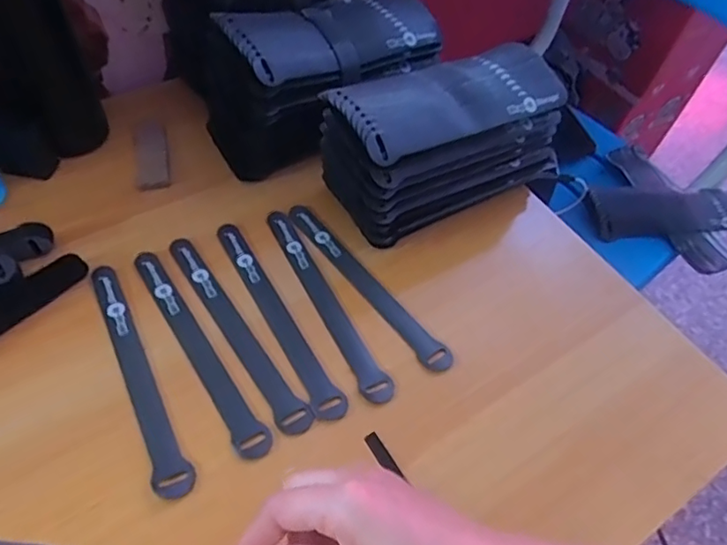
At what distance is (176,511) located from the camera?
36.3 centimetres

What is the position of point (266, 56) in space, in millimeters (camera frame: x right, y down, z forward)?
(-84, -188, 491)

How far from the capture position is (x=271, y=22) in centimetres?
52.3

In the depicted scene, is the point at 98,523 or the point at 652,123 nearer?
the point at 98,523

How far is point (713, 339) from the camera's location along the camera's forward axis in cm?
122.5

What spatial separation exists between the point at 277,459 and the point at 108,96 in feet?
1.58

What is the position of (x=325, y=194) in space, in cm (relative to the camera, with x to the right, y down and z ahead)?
(-3.6, -7.4, 53.3)

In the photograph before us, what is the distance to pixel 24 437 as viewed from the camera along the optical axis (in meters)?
0.39

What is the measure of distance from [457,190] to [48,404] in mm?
378

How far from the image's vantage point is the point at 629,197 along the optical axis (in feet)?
2.41

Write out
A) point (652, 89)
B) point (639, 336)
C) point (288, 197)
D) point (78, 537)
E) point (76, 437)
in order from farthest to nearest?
point (652, 89) > point (288, 197) > point (639, 336) > point (76, 437) > point (78, 537)

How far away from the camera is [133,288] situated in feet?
1.53

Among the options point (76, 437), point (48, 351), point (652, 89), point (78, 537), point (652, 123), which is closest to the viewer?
point (78, 537)

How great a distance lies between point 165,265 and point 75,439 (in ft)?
0.51

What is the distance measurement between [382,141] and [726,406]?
353 mm

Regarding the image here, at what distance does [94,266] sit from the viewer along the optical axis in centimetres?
47.5

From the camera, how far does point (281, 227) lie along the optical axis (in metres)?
0.52

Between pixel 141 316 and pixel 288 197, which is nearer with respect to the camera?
pixel 141 316

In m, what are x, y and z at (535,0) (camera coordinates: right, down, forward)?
(0.275, -0.433, 0.898)

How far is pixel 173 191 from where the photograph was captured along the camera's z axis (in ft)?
1.77

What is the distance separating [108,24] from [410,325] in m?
0.46

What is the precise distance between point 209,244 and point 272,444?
191 mm

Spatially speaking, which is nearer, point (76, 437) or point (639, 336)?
point (76, 437)
